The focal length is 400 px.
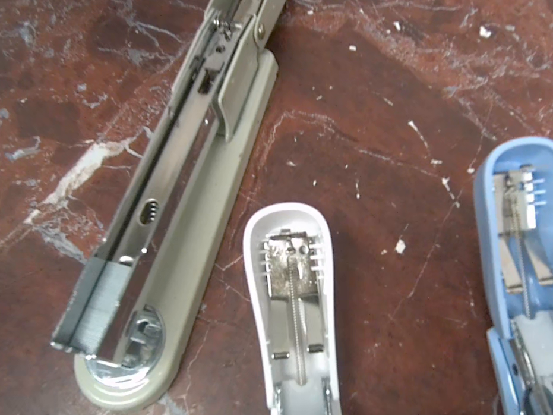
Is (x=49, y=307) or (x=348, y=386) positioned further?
(x=49, y=307)

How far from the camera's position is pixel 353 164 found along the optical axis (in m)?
0.17

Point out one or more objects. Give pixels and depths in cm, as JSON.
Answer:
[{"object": "long stapler", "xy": [179, 226], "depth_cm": 15.2}, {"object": "opened white stapler", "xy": [302, 314], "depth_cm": 13.1}, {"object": "light blue stapler", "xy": [544, 326], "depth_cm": 12.1}]

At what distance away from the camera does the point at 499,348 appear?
12.8 centimetres

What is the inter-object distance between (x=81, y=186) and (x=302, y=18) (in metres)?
0.13

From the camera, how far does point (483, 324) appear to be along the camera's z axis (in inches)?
5.49

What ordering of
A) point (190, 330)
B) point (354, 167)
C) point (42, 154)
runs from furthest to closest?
point (42, 154) > point (354, 167) > point (190, 330)

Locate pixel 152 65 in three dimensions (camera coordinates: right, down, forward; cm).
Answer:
(-5.9, -6.4, 21.0)

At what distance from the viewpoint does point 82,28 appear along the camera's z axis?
0.23 meters

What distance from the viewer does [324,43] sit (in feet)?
0.67

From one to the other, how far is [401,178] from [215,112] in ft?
0.26

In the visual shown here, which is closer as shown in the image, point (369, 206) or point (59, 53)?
point (369, 206)

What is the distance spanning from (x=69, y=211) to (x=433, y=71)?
6.83 inches

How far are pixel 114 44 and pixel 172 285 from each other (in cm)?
13.1

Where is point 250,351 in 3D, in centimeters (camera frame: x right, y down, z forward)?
(-0.9, 5.0, 14.7)

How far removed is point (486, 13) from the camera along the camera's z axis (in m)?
0.20

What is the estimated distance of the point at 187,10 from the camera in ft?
0.73

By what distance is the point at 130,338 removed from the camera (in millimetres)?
135
